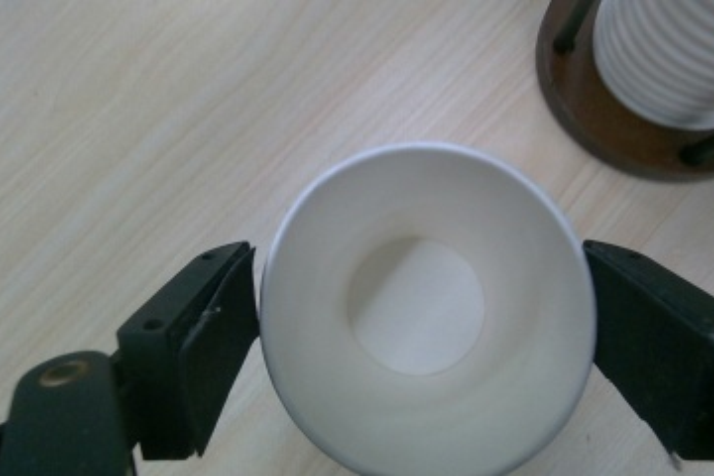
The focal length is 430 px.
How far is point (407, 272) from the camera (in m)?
0.151
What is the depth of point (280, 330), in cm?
8.9
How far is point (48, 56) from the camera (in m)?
0.196
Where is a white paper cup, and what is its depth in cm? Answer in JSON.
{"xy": [415, 350], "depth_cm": 14.7}
